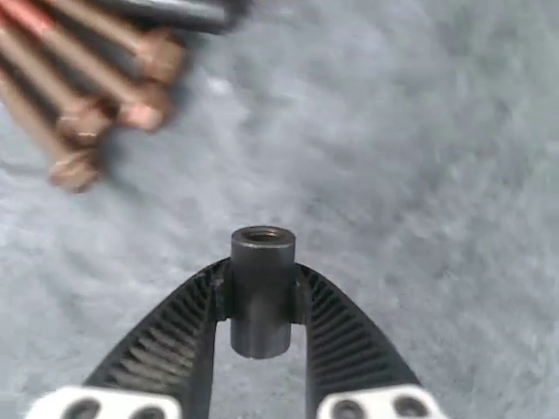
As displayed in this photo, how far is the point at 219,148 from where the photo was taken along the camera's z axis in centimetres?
15.4

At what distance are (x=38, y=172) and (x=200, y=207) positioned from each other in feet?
0.208

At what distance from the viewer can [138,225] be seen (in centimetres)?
15.7

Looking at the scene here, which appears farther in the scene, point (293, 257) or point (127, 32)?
point (127, 32)

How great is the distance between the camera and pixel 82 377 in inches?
6.59

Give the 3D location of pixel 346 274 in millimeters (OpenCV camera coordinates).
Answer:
(24, 27, 164)

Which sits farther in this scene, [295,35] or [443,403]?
[443,403]

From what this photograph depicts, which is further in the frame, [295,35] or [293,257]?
[295,35]

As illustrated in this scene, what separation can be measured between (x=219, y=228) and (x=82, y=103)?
0.067 m

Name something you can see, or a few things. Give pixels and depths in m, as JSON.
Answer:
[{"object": "black sleeve", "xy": [263, 301], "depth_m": 0.113}]

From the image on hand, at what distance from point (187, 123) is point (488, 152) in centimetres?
11.9

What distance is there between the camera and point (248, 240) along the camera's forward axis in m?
0.113

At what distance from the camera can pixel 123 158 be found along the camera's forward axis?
0.152m

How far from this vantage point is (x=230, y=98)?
0.493 feet

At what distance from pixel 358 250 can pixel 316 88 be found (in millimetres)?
67

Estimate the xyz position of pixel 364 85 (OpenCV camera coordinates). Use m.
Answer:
(0.029, -0.048, 0.152)

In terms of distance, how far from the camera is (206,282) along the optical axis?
0.112m

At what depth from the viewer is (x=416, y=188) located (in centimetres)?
15.9
